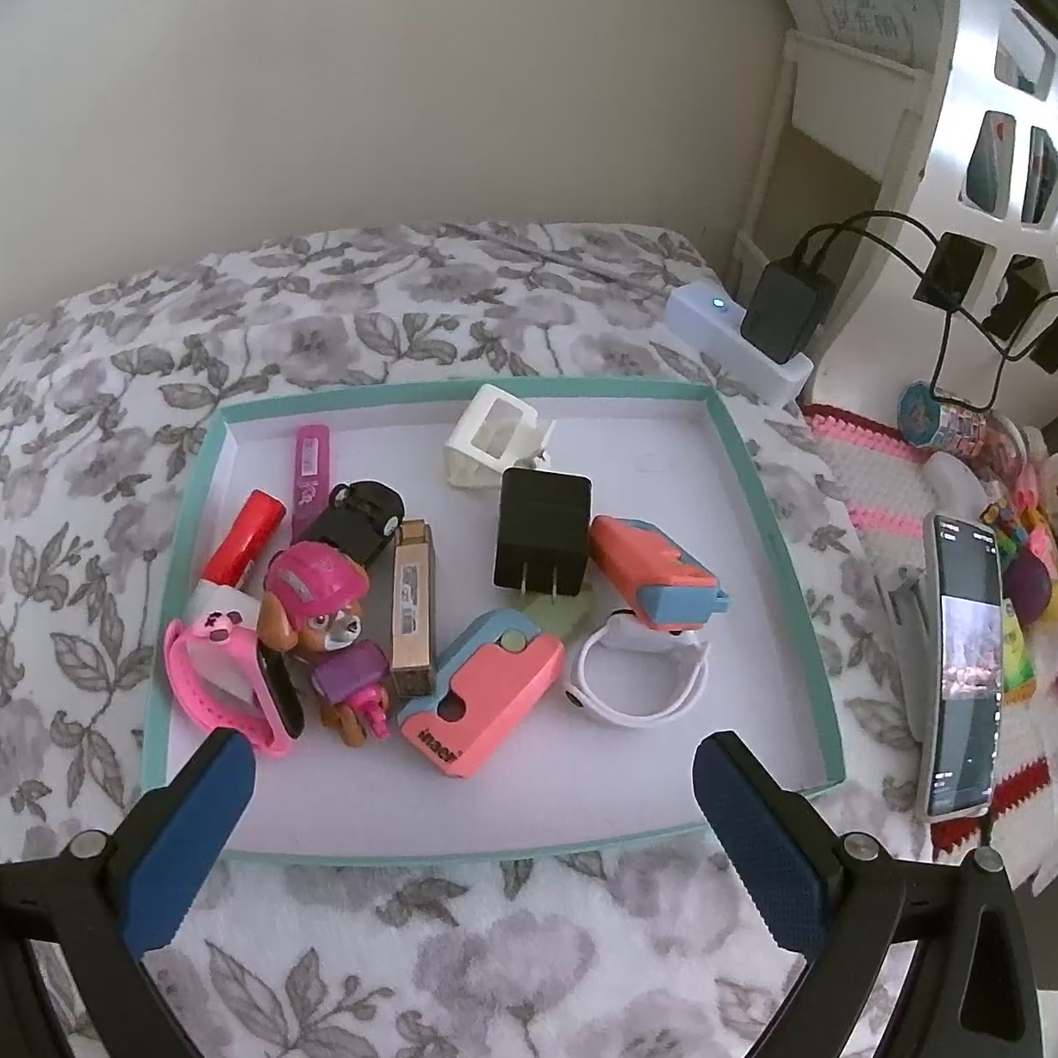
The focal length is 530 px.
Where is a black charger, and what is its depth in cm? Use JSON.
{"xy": [543, 531], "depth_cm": 21.8}
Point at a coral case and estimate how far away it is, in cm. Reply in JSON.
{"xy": [482, 694], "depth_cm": 20.2}
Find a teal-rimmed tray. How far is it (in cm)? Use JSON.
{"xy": [771, 522], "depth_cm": 23.6}
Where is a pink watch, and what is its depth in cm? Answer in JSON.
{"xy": [220, 686], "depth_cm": 20.1}
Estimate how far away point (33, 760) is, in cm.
20.1
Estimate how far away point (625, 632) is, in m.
0.204
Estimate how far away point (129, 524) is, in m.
0.270
